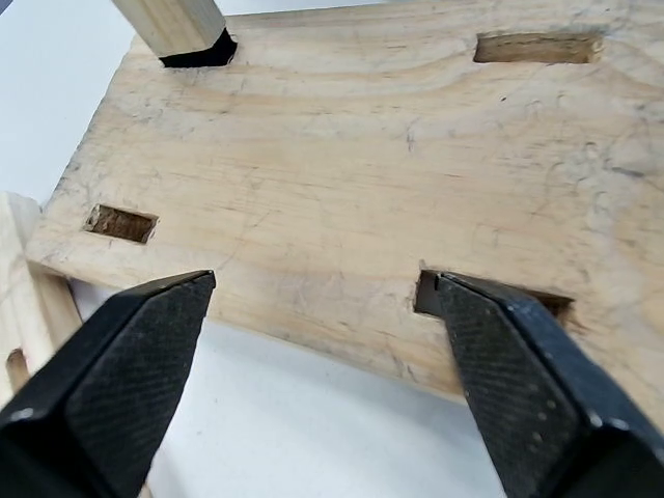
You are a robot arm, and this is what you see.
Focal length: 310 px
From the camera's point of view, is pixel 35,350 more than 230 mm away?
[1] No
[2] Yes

1

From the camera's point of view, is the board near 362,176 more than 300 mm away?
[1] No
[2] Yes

1

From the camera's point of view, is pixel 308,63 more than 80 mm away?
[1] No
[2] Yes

2

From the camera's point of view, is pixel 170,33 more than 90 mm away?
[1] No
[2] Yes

2

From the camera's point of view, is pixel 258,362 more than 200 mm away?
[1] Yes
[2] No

2

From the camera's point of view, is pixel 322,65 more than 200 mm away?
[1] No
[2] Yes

1

